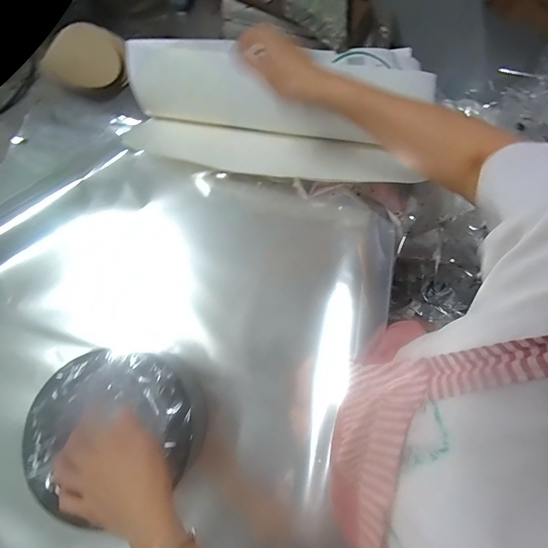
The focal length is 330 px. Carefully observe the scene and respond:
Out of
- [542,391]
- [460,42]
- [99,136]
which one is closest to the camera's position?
[542,391]

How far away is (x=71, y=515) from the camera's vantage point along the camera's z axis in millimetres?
350

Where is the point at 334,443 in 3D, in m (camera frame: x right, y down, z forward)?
(0.072, 0.200, 0.386)

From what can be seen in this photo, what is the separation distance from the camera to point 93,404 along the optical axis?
1.332 ft

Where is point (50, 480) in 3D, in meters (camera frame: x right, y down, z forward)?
(-0.253, 0.234, 0.372)

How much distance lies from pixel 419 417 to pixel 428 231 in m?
0.720

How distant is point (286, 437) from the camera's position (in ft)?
1.622

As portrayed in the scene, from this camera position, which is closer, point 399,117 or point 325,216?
point 399,117

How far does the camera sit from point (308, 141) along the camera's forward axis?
0.589 meters

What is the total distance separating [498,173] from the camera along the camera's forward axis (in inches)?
12.13

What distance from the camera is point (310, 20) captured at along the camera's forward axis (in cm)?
58.1

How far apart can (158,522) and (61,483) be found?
133mm

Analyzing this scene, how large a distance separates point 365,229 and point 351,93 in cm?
24.0

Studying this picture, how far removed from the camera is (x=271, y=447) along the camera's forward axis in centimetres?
48.1

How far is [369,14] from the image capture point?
0.644 meters

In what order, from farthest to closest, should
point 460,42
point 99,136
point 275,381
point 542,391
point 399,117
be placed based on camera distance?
point 460,42
point 99,136
point 275,381
point 399,117
point 542,391

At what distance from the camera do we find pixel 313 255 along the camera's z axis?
586mm

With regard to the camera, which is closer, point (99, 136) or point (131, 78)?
point (131, 78)

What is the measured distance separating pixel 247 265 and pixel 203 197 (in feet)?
0.458

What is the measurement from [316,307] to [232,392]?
19.9cm

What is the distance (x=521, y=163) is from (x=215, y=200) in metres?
0.426

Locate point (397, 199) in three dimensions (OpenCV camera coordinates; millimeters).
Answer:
(219, -131, 580)
